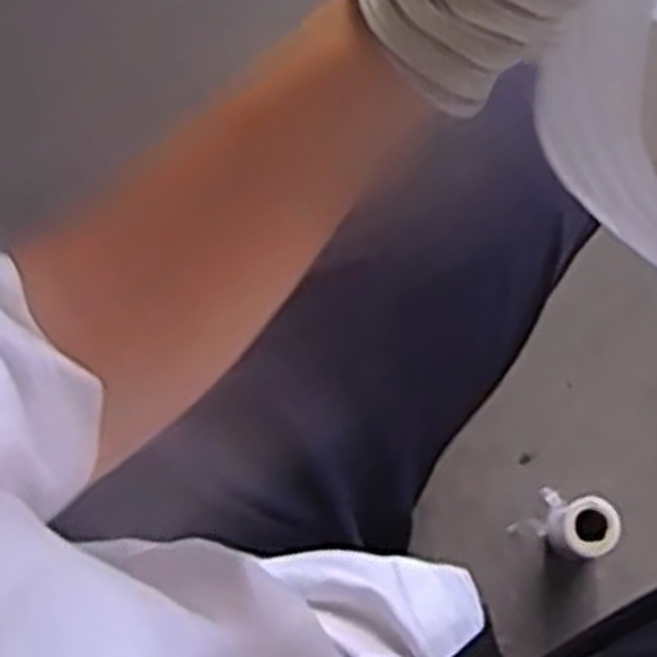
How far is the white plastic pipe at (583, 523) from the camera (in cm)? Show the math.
Opposite edges: (545, 528), (622, 528)
Actual size ≈ 5.8 cm
Apparent size = 622 - 545 = 77 px
Focal length ≈ 1100 px
Depth = focal length * actual size / apparent size = 1100 * 5.8 / 77 = 82.9 cm
